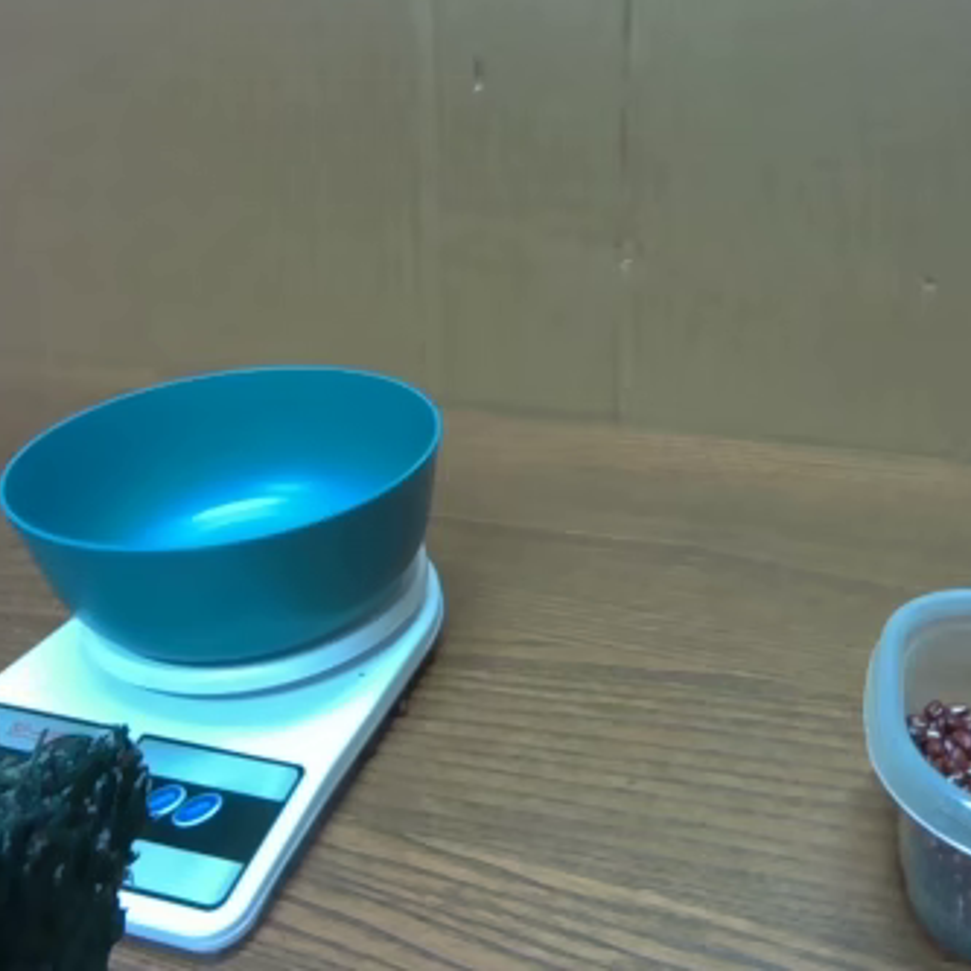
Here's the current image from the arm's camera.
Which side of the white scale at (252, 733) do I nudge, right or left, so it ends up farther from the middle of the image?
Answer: right
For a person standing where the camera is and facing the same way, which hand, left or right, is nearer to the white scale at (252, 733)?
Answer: left
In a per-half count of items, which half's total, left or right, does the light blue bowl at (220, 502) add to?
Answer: left
